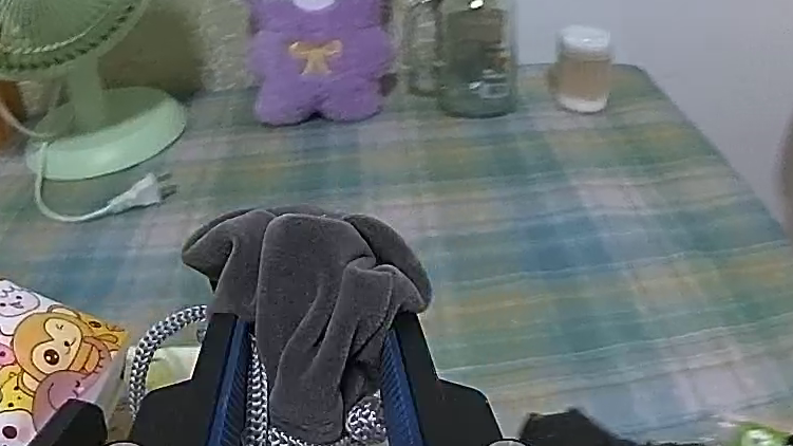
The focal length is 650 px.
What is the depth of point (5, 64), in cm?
49.0
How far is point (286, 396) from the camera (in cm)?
11.1
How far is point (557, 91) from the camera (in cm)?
60.2
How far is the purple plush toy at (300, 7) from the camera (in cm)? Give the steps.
Real size: about 12.6 cm
Endpoints: (250, 11), (383, 3)
Size in the image = sqrt((383 - 250)^2 + (11 - 3)^2) = 133 px
Depth = focal length * real size / size in the image = 650 * 12.6 / 133 = 61.6 cm
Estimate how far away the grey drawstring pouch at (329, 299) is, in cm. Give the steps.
Real size: about 3.3 cm
Endpoints: (257, 339), (414, 254)
Size in the image = sqrt((414 - 257)^2 + (339 - 254)^2) = 179 px
Depth = focal length * real size / size in the image = 650 * 3.3 / 179 = 12.0 cm
